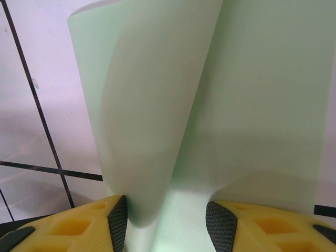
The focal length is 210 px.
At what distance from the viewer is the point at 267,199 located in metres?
0.070

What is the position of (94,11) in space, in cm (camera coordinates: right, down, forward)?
(-2.6, -4.1, 7.3)

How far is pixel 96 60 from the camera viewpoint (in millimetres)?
79

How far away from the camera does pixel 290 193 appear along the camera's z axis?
0.065 meters

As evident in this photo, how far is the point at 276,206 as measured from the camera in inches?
2.73

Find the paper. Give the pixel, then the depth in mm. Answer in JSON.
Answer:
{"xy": [158, 105], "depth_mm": 74}

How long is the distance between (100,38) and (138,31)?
0.016 m

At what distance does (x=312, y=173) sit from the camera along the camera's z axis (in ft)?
0.199

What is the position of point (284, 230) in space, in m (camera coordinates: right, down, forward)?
(0.037, 0.033, 0.065)

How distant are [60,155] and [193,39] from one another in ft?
0.311

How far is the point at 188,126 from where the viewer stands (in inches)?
2.83

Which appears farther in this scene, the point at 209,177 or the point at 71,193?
the point at 71,193

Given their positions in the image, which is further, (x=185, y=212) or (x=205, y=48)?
(x=185, y=212)

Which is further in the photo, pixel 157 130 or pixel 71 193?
pixel 71 193

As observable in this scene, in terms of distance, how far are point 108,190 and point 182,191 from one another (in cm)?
4.3

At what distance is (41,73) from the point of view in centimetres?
9.7

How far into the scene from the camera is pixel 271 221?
0.228ft

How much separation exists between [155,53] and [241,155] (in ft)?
0.143
